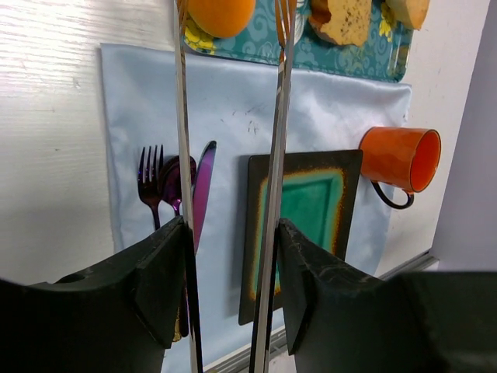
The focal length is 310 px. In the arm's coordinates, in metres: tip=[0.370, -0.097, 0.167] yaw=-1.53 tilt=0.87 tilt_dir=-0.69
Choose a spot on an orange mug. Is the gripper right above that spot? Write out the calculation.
Orange mug: pixel (401, 157)
Spot straight below the gripper: (132, 172)
Offset right in the picture ≈ 0.340 m
Offset up in the picture ≈ -0.013 m, ignoring height (the point only appears above the landing spot because of the viewpoint)
Picture right, in the arm's axes = (cos(yaw), sin(yaw)) = (cos(-1.53), sin(-1.53)) = (0.041, -0.999)
Picture up, in the arm's axes = (-sin(yaw), cos(yaw)) = (0.999, 0.041)
Move = offset right × picture right + offset up × picture up = 0.340 × (0.041, -0.999) + (-0.013) × (0.999, 0.041) = (0.001, -0.340) m
Target = tip + move = (0.370, -0.097) + (0.001, -0.340) = (0.371, -0.437) m
Length of the move = √(0.001² + (-0.340)²) = 0.340 m
Lined up (within 0.02 m)? 0.340 ≥ 0.02, so no
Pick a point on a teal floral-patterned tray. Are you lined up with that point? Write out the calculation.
Teal floral-patterned tray: pixel (380, 60)
Spot straight below the gripper: (132, 172)
Offset right in the picture ≈ 0.365 m
Offset up in the picture ≈ 0.117 m
Picture right, in the arm's axes = (cos(yaw), sin(yaw)) = (cos(-1.53), sin(-1.53)) = (0.041, -0.999)
Picture up, in the arm's axes = (-sin(yaw), cos(yaw)) = (0.999, 0.041)
Move = offset right × picture right + offset up × picture up = 0.365 × (0.041, -0.999) + 0.117 × (0.999, 0.041) = (0.132, -0.360) m
Target = tip + move = (0.370, -0.097) + (0.132, -0.360) = (0.502, -0.457) m
Length of the move = √(0.132² + (-0.360)²) = 0.383 m
Lined up (within 0.02 m)? 0.383 ≥ 0.02, so no
